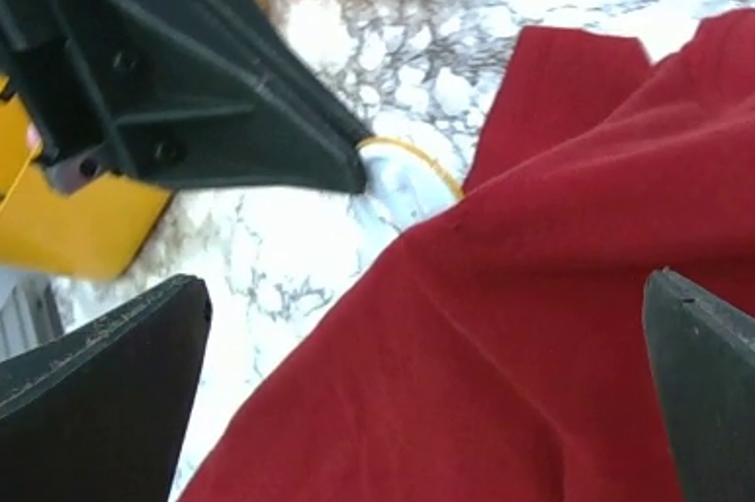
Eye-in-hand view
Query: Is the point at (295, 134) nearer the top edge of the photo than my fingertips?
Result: yes
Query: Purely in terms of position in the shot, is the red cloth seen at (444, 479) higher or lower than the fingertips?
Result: lower
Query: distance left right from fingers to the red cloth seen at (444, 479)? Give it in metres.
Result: right 0.003
